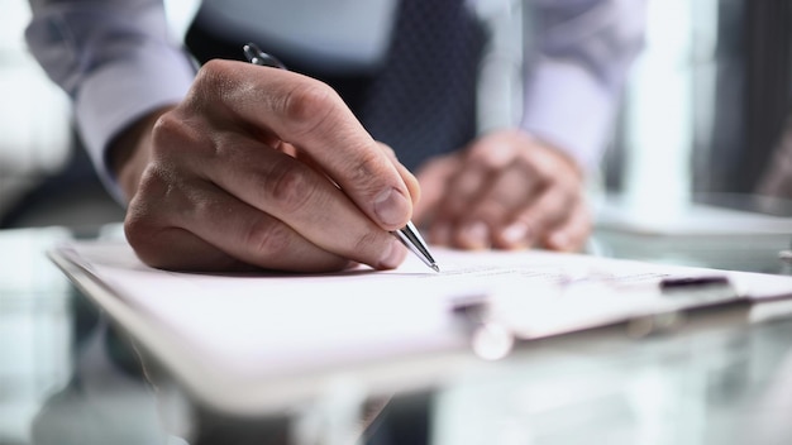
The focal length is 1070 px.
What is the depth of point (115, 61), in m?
0.580
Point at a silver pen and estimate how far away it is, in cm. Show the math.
Position in the image: (401, 233)
Edge pixels: (249, 43), (439, 271)
Span in pixels = √((439 - 249)² + (271 - 43)²) = 297 px
Real span ≈ 11.5 cm
Distance from the camera = focal length × real span / span in pixels = 1070 × 11.5 / 297 = 41.4 cm
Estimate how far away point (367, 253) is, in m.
0.403
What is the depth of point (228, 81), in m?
0.389
